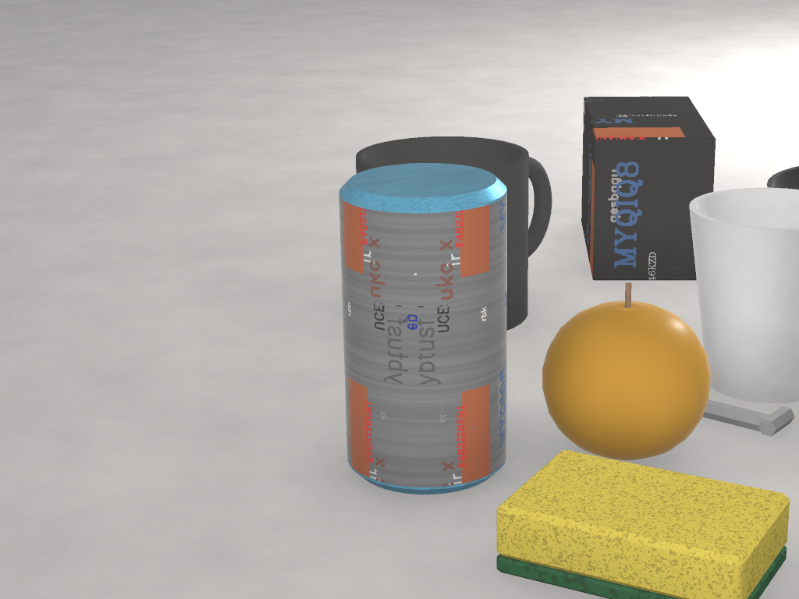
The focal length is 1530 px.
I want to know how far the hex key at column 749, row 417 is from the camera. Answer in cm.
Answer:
The hex key at column 749, row 417 sits 66.3 cm from the camera.
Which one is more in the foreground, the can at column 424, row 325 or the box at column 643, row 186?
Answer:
For the can at column 424, row 325 versus the box at column 643, row 186, closer to the camera is the can.
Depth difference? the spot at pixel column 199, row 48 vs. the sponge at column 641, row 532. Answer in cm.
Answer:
The range offset of the spot at pixel column 199, row 48 beyond the sponge at column 641, row 532 is 123.5 cm.
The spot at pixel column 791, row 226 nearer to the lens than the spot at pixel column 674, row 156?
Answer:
Yes.
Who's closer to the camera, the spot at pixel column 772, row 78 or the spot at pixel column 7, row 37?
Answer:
Comparing the spot at pixel column 772, row 78 with the spot at pixel column 7, row 37, the nearer to the camera is the spot at pixel column 772, row 78.
